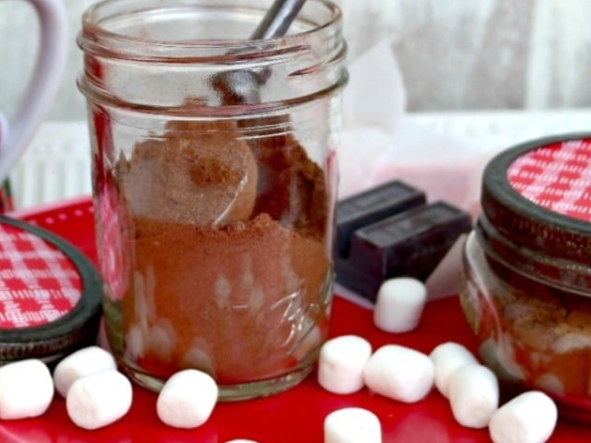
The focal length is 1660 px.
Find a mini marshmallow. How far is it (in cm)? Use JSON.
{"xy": [399, 373], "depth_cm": 41.6}
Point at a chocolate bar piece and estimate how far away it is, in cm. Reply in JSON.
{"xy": [401, 247], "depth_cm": 47.4}
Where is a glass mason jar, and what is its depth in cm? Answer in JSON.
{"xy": [213, 182], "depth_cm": 40.6}
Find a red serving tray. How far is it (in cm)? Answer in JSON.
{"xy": [254, 417], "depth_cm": 41.5}
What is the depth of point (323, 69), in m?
0.420
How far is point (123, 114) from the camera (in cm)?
41.6
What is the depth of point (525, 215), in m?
0.411
